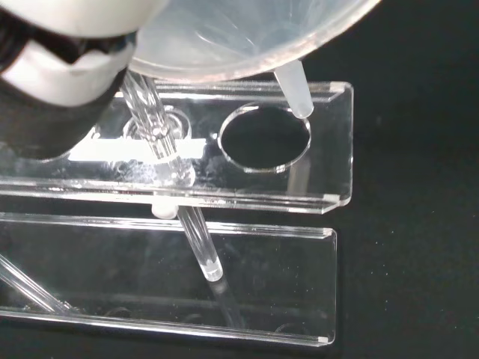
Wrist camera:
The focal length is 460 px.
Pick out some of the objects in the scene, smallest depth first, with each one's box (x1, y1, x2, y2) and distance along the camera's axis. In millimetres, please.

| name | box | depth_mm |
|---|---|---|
| clear glass tube | [122, 72, 223, 281] | 220 |
| clear acrylic rack | [0, 82, 353, 346] | 225 |
| clear glass tube | [0, 255, 73, 314] | 405 |

